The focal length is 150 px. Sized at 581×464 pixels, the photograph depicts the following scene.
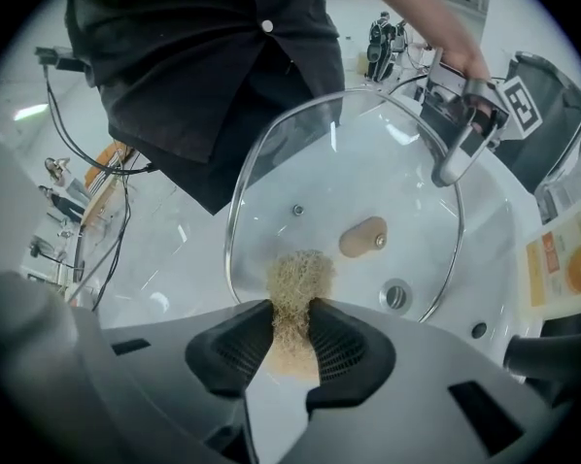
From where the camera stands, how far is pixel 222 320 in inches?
2.78

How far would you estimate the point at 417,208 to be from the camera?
21.5cm

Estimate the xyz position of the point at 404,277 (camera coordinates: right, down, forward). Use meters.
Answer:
(0.178, 0.072, 0.191)

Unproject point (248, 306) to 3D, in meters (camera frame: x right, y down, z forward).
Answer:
(-0.029, 0.051, 0.093)

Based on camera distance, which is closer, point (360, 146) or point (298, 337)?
point (298, 337)

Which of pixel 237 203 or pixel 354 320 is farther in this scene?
pixel 237 203

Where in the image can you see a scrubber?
(297, 277)

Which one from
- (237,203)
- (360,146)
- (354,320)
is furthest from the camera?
(360,146)

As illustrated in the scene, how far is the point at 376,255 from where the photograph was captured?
0.194m

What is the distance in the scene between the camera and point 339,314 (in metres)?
0.075

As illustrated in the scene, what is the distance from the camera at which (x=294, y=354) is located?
0.333ft

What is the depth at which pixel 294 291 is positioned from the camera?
0.321 ft

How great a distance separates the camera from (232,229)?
0.093 m

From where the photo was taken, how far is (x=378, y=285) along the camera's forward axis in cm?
18.8

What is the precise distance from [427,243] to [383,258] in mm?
100

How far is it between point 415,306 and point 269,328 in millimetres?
233

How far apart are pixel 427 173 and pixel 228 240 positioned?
352 mm

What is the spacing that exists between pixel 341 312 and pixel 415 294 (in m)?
0.207
